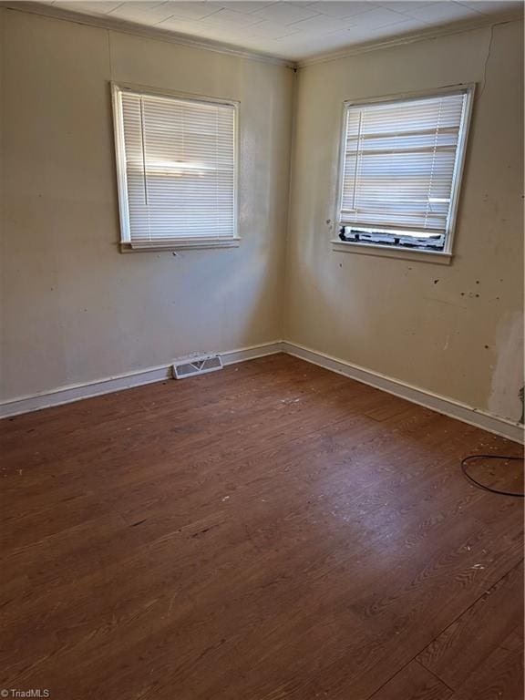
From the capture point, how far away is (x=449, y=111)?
3.08 meters

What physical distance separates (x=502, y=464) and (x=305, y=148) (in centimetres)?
295

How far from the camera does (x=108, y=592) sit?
1884 millimetres

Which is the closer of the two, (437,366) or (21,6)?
(21,6)

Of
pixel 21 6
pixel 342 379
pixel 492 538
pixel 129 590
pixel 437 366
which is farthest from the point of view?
pixel 342 379

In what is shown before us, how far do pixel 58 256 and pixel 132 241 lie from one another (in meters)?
0.53

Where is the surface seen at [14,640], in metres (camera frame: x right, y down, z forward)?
(-0.87, 1.02, 1.67)

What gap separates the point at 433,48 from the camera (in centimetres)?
310

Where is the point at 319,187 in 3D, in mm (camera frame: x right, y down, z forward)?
(488, -1394, 4078)

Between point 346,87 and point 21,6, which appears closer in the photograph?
point 21,6

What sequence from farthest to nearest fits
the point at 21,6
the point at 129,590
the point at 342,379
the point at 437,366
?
the point at 342,379 > the point at 437,366 > the point at 21,6 > the point at 129,590

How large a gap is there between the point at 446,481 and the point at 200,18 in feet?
10.3

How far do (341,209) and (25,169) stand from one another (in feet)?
7.64

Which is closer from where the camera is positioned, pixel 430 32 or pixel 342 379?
pixel 430 32

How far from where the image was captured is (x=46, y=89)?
2.93 meters

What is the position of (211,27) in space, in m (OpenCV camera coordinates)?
(-0.33, -2.11, 3.11)

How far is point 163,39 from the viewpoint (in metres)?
3.28

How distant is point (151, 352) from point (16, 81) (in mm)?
1993

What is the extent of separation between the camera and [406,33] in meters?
3.12

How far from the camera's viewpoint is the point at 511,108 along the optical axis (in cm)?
279

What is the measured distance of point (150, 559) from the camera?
6.77ft

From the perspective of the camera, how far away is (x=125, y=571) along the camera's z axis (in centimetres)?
199

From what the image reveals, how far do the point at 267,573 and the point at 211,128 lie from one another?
316 centimetres
